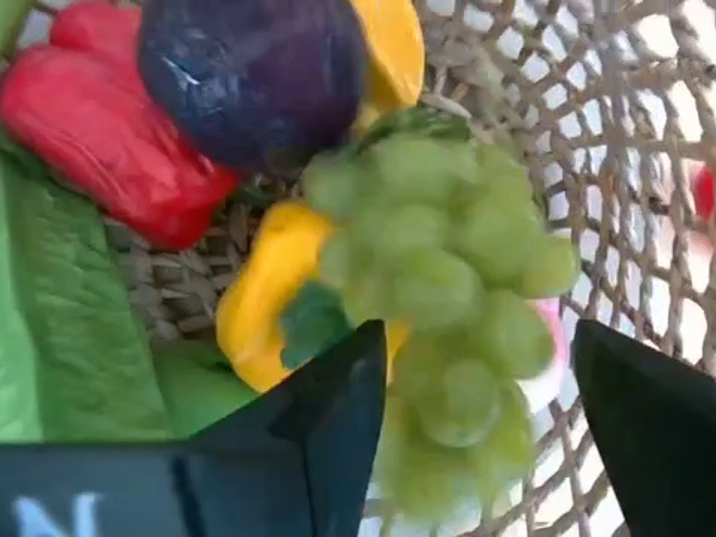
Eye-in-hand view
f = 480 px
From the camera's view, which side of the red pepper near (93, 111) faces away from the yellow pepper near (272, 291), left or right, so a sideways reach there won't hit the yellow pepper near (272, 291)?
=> left
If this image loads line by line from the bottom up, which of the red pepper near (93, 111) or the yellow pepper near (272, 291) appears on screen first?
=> the yellow pepper
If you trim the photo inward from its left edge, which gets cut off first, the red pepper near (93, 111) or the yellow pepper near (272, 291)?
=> the red pepper
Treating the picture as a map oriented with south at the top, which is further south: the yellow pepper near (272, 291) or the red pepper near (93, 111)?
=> the red pepper
